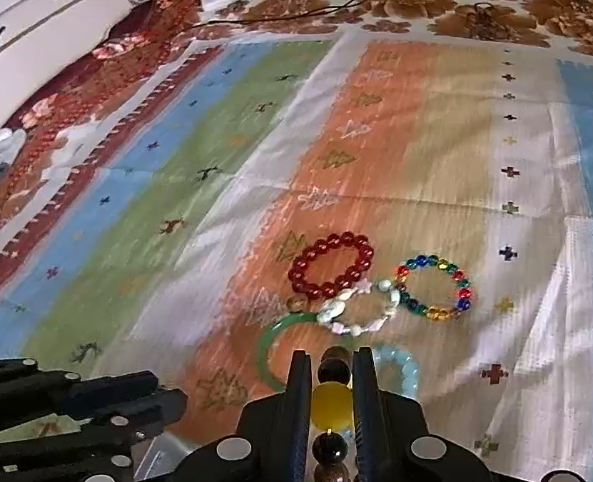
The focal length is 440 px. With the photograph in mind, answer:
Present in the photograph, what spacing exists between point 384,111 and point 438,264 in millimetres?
265

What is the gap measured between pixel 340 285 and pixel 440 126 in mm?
263

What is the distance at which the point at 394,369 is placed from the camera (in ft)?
0.987

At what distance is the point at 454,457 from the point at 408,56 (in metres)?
0.680

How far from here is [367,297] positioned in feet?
1.153

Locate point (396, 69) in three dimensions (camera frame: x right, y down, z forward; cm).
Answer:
(14.7, -26.1, 61.8)

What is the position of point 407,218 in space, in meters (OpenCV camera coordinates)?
(0.103, -0.022, 0.402)

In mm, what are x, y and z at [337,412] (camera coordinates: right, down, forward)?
(11, 46, 112)

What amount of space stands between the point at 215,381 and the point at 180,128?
40.9 cm

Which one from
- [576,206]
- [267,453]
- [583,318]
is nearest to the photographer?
[267,453]

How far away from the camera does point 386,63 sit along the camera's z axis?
63.7 centimetres

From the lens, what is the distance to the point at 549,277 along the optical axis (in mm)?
319

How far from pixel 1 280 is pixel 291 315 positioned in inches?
15.01

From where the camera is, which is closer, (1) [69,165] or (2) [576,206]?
(2) [576,206]

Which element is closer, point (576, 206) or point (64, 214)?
point (576, 206)

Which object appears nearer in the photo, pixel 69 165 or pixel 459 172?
pixel 459 172

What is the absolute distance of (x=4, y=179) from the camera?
25.19 inches

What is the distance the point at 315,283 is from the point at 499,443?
19.9 centimetres

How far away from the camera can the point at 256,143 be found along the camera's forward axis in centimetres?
54.3

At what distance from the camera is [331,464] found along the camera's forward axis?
11.1cm

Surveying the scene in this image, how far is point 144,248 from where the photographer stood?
0.443m

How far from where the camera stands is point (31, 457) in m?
0.120

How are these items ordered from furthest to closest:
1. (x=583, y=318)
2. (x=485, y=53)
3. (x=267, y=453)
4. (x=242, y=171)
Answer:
(x=485, y=53) → (x=242, y=171) → (x=583, y=318) → (x=267, y=453)
